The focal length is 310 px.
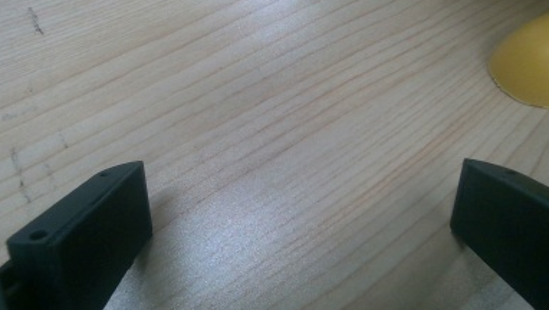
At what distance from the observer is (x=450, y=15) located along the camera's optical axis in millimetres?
140

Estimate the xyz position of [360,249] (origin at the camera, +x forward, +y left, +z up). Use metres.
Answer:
(0.096, -0.026, -0.029)

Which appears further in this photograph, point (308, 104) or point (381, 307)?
point (308, 104)

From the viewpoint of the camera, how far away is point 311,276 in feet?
0.30

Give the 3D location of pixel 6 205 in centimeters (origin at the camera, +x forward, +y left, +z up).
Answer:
(10.0, 8.8, -1.7)

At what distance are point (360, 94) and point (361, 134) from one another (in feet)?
0.06

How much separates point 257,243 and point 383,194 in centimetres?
4.4

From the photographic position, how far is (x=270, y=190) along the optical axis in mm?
104

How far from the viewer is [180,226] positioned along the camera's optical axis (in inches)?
3.86

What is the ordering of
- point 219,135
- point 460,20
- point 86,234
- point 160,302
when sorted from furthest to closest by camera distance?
point 460,20 → point 219,135 → point 160,302 → point 86,234

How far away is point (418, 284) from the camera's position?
0.301 ft

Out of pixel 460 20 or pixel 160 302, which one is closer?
pixel 160 302

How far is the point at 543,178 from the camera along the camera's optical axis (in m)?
0.11

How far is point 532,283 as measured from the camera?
0.07m

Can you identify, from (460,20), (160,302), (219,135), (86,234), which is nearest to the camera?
(86,234)

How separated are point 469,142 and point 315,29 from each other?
2.99 inches

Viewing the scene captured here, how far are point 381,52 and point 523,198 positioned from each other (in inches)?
3.25

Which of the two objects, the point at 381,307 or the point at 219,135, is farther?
the point at 219,135

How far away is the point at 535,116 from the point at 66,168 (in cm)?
17.1

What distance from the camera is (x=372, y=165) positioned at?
10.8cm

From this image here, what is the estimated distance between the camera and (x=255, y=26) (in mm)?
136

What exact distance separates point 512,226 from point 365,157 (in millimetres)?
47

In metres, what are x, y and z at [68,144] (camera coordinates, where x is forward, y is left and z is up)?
(0.110, 0.074, 0.004)
